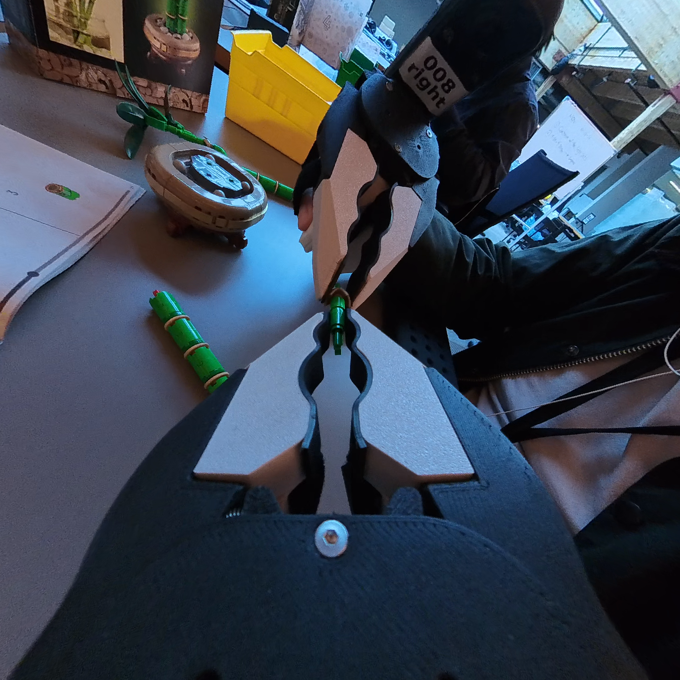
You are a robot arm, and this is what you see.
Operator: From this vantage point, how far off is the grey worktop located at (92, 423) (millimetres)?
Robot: I'd estimate 156 millimetres.
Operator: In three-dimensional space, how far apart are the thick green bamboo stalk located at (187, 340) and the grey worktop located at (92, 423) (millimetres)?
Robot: Roughly 68 millimetres.
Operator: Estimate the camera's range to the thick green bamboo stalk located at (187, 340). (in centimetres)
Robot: Roughly 19.7 centimetres.
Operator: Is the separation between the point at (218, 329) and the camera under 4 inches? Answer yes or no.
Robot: no
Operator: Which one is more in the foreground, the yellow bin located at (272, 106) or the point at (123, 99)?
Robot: Looks like the point at (123, 99).
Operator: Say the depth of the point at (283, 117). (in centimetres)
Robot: The depth is 45.6 centimetres.
